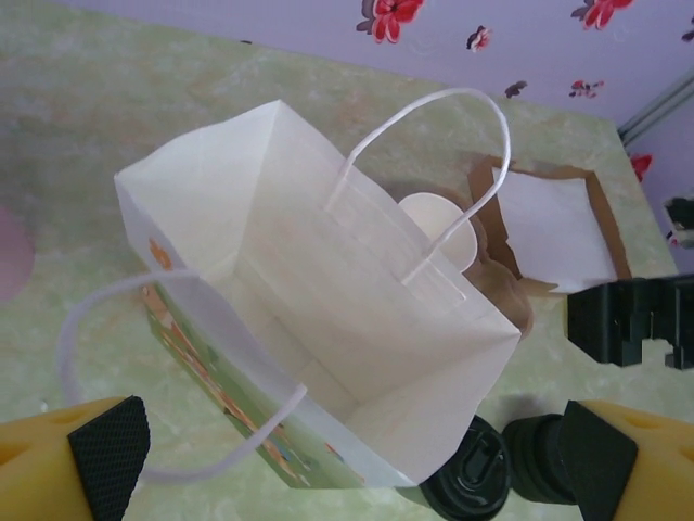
the cup at x=432, y=212 left-right relation to gripper ... right
lateral correction for the bag at x=301, y=281 ... left
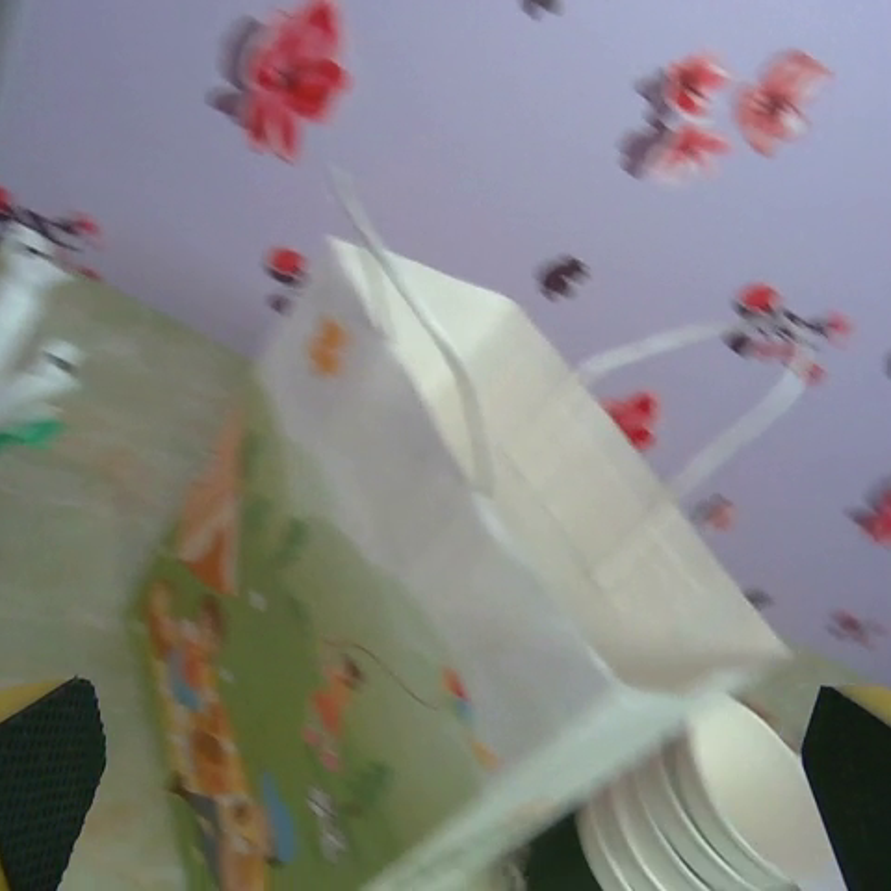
the bag at x=414, y=635 left-right relation to gripper ... left
